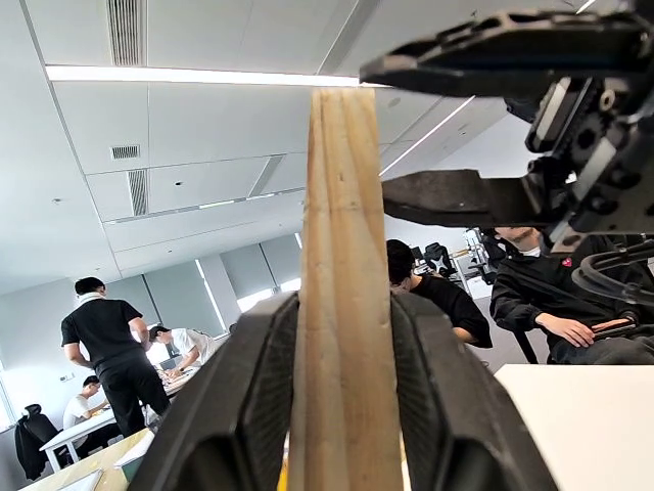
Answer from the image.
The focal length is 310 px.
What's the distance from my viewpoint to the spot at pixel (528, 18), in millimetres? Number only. 100
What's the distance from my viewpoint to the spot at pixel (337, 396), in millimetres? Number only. 79
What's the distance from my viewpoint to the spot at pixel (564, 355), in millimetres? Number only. 1092
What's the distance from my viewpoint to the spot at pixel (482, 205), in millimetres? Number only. 148
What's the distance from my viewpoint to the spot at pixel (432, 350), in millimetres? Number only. 63
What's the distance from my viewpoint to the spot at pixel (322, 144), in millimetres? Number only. 102
